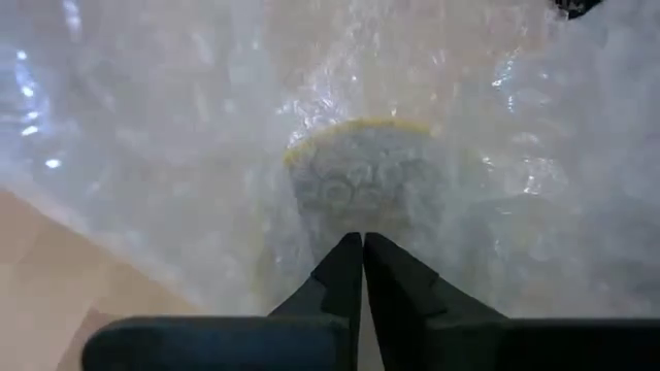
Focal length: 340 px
Q1. Say the depth of point (133, 143). Answer in centimeters.
A1. 19.7 centimeters

Q2. quick q: point (323, 287) under 10 centimeters from the cam?
A2. Yep

Q3. How far does point (159, 278) sit from point (246, 100) (centimeters)?
A3. 11.3 centimeters

Q4. What is the distance between the camera and point (229, 91) (centimeters)?
A4. 19.6 centimeters

Q5. Q: distance between point (323, 287) and point (229, 91) (centimeters)?
A5. 16.1 centimeters

